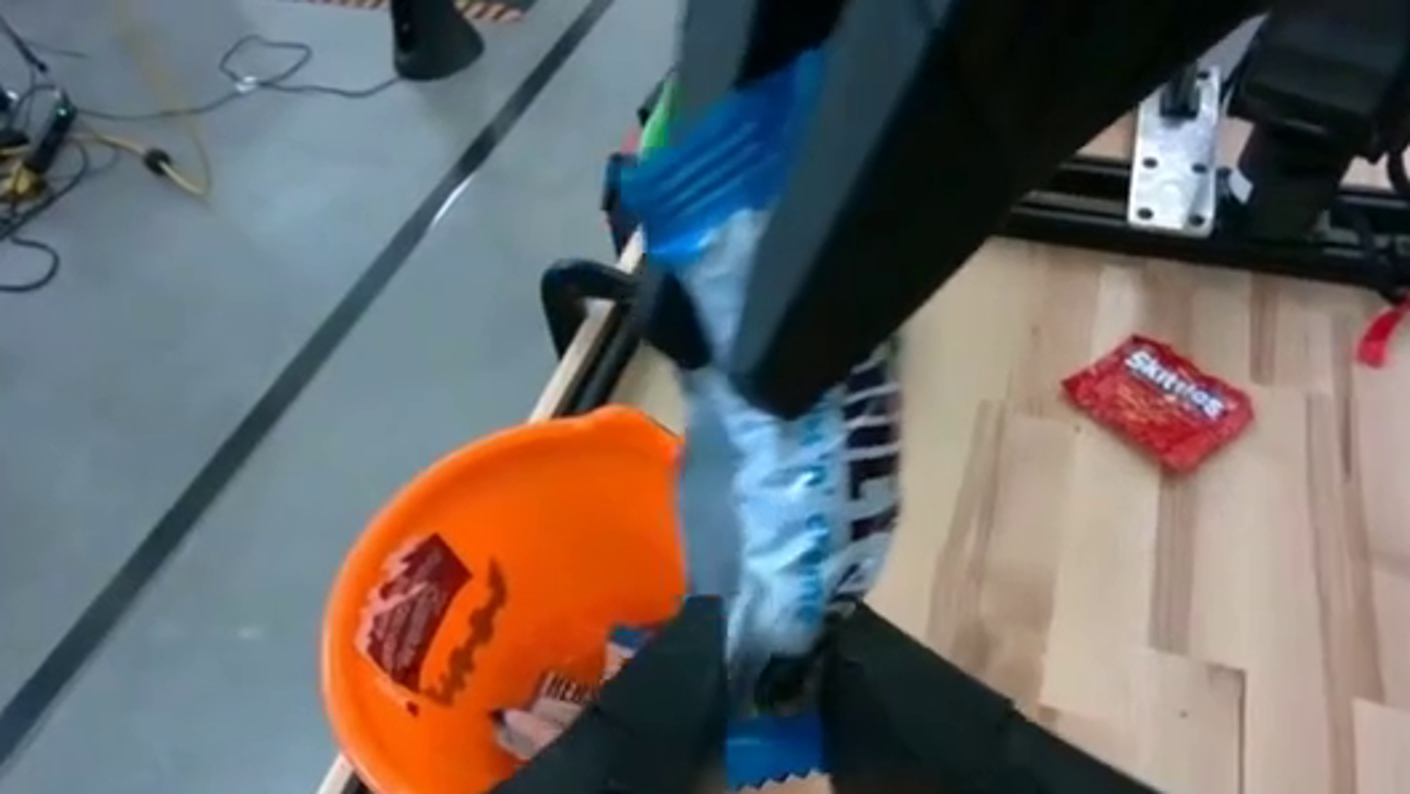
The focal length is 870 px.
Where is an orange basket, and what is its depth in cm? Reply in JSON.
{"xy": [499, 611], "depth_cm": 40.2}
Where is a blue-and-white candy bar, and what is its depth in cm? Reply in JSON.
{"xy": [798, 504], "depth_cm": 9.5}
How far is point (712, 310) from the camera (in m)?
0.09
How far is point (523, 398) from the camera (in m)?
1.69
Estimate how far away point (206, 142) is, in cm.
235.9
